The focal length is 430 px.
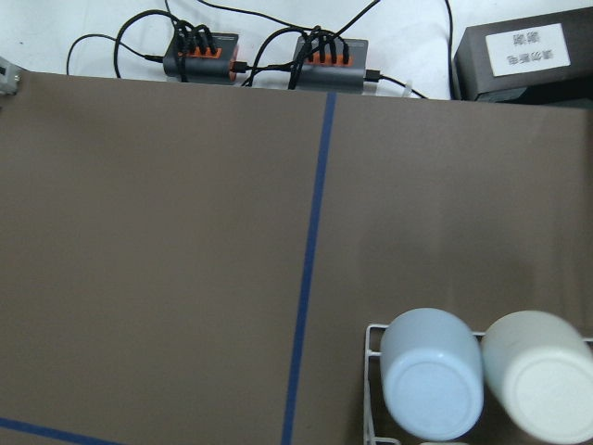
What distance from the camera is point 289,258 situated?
442 millimetres

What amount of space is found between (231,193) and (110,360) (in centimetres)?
21.9

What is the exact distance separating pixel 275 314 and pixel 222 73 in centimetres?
32.3

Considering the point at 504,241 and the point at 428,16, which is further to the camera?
the point at 428,16

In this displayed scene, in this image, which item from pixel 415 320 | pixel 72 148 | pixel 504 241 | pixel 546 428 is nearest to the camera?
pixel 546 428

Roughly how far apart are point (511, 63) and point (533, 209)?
0.556 ft

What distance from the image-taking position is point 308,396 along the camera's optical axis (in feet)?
1.383

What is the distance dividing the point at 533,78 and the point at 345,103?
207mm

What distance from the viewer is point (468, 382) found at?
0.255 m

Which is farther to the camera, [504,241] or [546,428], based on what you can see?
[504,241]

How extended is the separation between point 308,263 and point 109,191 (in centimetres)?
23.8

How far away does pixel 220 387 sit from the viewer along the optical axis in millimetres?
435

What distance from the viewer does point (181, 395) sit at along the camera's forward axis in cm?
44.0

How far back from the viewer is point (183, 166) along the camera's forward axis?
1.546 feet

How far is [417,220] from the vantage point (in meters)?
0.428

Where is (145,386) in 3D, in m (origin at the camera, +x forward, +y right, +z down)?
(0.446, -0.159, 0.172)

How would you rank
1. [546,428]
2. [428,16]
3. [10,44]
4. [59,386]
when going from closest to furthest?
1. [546,428]
2. [59,386]
3. [428,16]
4. [10,44]

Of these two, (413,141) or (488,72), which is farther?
(488,72)

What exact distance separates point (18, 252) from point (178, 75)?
11.60 inches

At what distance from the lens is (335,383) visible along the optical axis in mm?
419

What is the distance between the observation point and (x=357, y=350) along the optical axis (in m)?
0.421

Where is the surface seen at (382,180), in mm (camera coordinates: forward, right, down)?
(438, 87, -42)

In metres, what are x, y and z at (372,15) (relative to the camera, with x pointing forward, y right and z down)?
(0.570, 0.100, -0.274)
